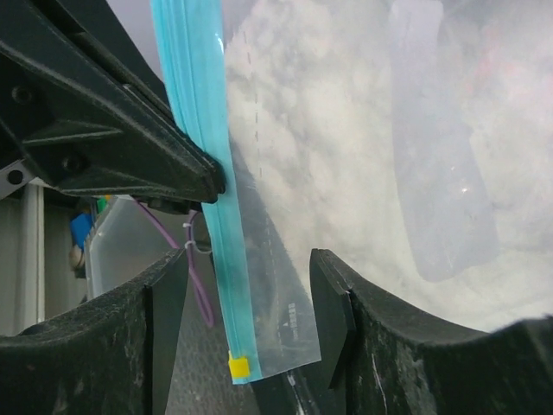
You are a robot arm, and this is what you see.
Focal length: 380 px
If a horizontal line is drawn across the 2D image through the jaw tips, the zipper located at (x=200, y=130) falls above it.
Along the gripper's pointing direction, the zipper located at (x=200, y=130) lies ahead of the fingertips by 0.4 in.
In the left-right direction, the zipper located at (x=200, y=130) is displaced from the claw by 0.5 in to the left.
